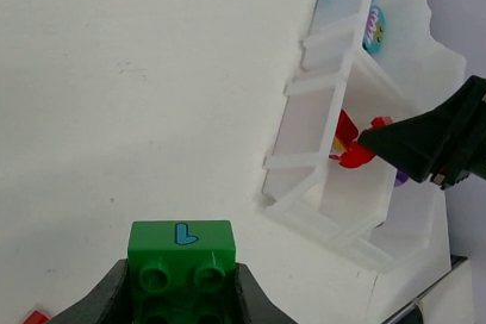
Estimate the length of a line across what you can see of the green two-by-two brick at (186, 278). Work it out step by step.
Actual size ≈ 2.9 cm
Edges: (130, 278), (232, 278)
Apparent size = 232 − 130 = 102 px
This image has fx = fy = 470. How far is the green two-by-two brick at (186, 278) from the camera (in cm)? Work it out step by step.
Depth = focal length × actual size ÷ apparent size = 470 × 2.9 ÷ 102 = 13.4 cm
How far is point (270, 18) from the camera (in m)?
0.507
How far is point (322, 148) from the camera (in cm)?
45.2
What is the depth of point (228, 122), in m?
0.474
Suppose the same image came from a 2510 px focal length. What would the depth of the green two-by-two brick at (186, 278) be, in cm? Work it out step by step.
Depth = focal length × actual size ÷ apparent size = 2510 × 2.9 ÷ 102 = 71.4 cm
